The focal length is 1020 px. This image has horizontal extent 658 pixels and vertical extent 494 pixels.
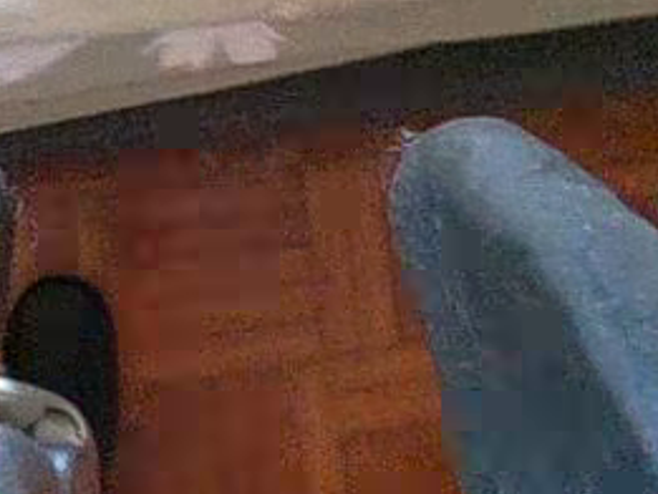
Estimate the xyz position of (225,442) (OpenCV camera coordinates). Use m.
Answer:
(-0.070, 0.130, 0.677)

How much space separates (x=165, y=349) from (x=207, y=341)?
2.9 centimetres

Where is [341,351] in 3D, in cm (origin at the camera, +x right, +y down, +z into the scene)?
(0.7, 7.0, 68.5)

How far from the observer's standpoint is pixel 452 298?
3.45 inches

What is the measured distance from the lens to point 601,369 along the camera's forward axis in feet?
0.21

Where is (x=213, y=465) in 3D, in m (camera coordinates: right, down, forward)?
(-0.078, 0.146, 0.677)

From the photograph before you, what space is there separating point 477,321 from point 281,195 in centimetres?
58.7

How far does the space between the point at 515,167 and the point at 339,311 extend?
1.964 ft

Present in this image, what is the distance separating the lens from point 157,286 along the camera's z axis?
2.162ft

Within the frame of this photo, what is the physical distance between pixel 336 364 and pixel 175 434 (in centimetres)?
11.7

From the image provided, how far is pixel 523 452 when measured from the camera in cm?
7.3

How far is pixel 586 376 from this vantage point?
0.07 meters

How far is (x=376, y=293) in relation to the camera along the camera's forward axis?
0.69 meters

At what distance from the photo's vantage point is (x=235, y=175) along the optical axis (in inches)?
25.95

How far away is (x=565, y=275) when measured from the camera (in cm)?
6.9

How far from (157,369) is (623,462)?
24.46 inches

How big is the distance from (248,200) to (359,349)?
12.4cm

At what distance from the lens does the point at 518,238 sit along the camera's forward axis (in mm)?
75
